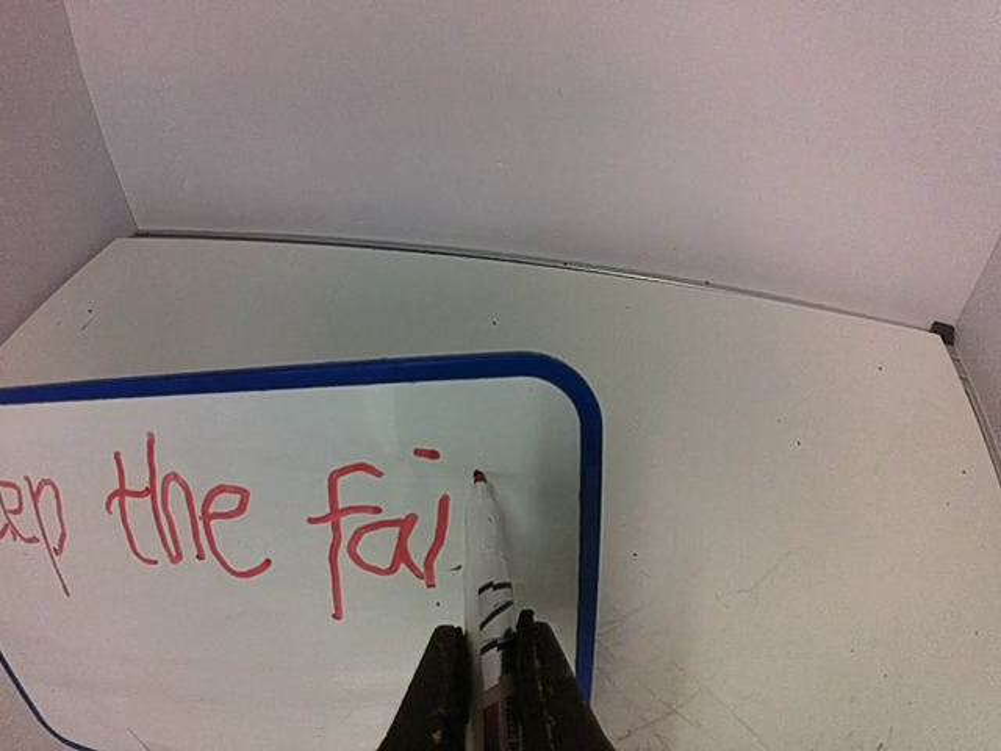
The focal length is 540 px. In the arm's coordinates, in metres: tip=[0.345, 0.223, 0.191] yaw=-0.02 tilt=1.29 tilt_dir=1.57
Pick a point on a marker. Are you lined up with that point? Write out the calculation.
Marker: at (491, 621)
Spot straight below the gripper: (500, 649)
Gap right in the picture ≈ -0.001 m
Gap up in the picture ≈ 0.001 m
Picture right, in the arm's axes = (cos(yaw), sin(yaw)) = (cos(-0.02), sin(-0.02)) = (1.000, -0.020)
Picture up, in the arm's axes = (-sin(yaw), cos(yaw)) = (0.020, 1.000)
Move = gap right × picture right + gap up × picture up = -0.001 × (1.000, -0.020) + 0.001 × (0.020, 1.000) = (-0.001, 0.001) m
Goal = tip + move = (0.345, 0.223) + (-0.001, 0.001) = (0.344, 0.224) m
Distance to move = √((-0.001)² + 0.001²) = 0.001 m
Lined up (within 0.02 m)? 0.001 < 0.02, so yes
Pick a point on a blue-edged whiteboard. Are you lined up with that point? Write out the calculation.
Blue-edged whiteboard: at (247, 603)
Spot straight below the gripper: (500, 649)
Gap right in the picture ≈ -0.086 m
Gap up in the picture ≈ 0.030 m
Picture right, in the arm's axes = (cos(yaw), sin(yaw)) = (cos(-0.02), sin(-0.02)) = (1.000, -0.020)
Picture up, in the arm's axes = (-sin(yaw), cos(yaw)) = (0.020, 1.000)
Move = gap right × picture right + gap up × picture up = -0.086 × (1.000, -0.020) + 0.030 × (0.020, 1.000) = (-0.085, 0.032) m
Goal = tip + move = (0.345, 0.223) + (-0.085, 0.032) = (0.260, 0.255) m
Distance to move = √((-0.085)² + 0.032²) = 0.091 m
Lined up (within 0.02 m)? 0.091 ≥ 0.02, so no
